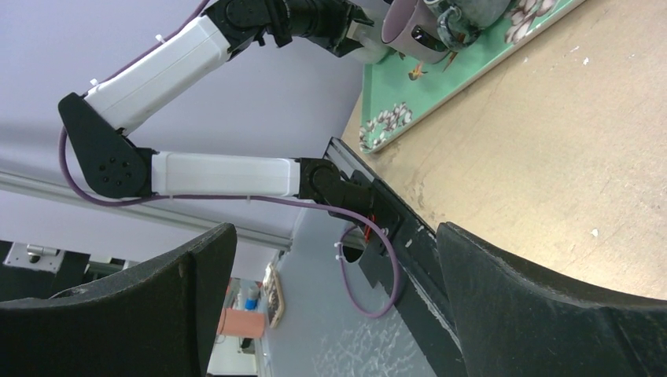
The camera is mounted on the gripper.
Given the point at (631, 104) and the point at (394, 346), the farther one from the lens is the point at (394, 346).
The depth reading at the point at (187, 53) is 430 millimeters.
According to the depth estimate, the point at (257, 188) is 473 millimeters from the camera.
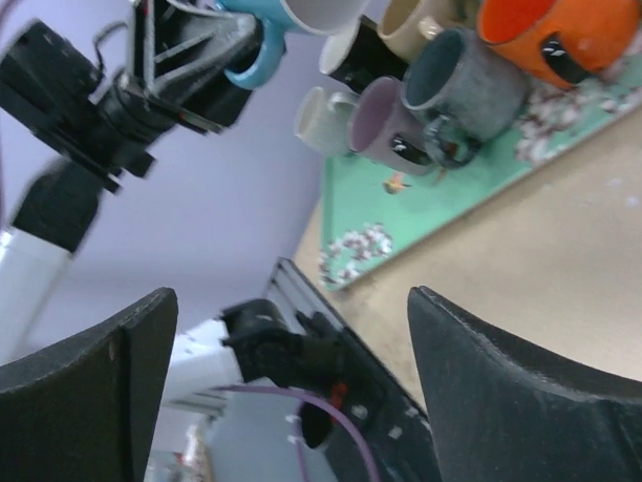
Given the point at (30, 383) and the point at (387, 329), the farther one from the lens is the point at (387, 329).
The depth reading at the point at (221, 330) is 489 millimeters.
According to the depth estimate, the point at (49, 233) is 364 millimeters from the camera.
